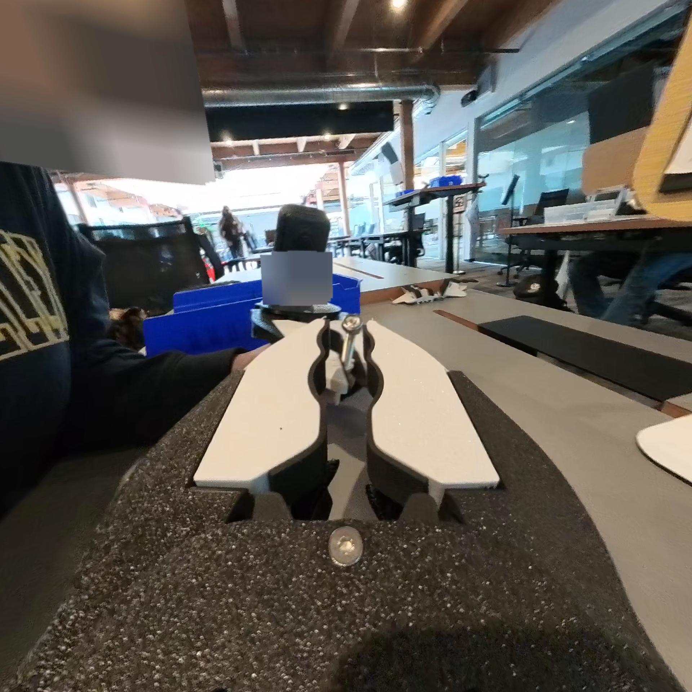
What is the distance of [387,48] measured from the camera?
3696 millimetres

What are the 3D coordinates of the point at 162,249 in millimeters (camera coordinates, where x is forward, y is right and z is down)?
(1340, -848, -447)

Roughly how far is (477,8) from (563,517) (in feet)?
19.04

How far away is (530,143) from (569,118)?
54.4 centimetres

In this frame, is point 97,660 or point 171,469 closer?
point 97,660

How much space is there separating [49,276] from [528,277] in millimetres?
2862

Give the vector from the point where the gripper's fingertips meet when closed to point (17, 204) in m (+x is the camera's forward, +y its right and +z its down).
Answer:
(0.078, -0.250, -0.097)

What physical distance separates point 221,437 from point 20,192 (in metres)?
0.31

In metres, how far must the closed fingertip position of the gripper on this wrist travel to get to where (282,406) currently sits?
0.07

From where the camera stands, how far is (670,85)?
224 millimetres

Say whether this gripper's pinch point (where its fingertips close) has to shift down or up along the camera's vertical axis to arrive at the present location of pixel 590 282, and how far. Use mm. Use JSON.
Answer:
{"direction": "up", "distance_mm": 390}

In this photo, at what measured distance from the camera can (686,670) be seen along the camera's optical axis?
0.11m

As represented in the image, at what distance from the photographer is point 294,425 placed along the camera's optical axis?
0.07 meters

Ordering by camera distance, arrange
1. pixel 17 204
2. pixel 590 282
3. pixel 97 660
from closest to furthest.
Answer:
pixel 97 660 < pixel 17 204 < pixel 590 282

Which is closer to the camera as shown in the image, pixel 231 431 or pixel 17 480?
pixel 231 431

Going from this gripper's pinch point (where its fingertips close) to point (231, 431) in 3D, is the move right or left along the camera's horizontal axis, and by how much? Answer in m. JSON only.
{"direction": "left", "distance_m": 0.029}

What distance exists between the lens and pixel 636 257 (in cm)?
159.5

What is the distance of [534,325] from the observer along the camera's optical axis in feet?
1.49

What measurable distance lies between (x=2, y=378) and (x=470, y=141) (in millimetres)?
6363

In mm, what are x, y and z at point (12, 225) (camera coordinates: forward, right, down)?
(213, -245, -88)

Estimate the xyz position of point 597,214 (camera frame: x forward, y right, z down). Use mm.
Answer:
(1604, 1391, -726)

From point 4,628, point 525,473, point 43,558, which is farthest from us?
point 43,558

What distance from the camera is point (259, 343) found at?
0.39m

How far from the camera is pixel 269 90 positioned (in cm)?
375.2

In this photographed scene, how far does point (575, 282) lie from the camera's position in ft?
6.17

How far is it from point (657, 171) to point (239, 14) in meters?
4.72

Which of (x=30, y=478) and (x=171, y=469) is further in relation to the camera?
(x=30, y=478)
